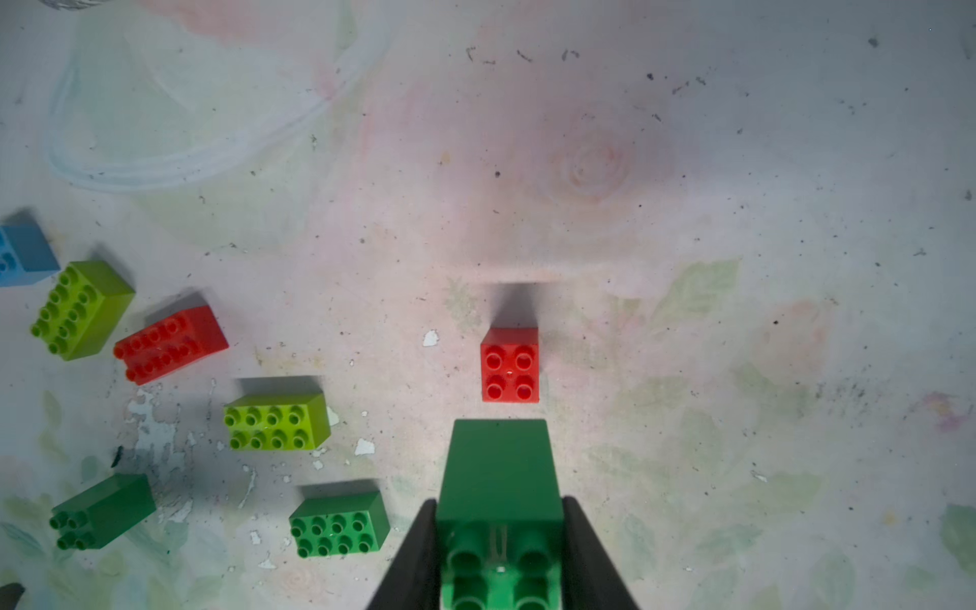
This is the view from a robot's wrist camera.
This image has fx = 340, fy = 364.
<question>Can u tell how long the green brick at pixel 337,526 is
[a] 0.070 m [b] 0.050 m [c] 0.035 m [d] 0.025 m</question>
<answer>a</answer>
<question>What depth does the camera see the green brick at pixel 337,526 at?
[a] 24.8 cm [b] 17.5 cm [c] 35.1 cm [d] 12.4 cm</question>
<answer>a</answer>
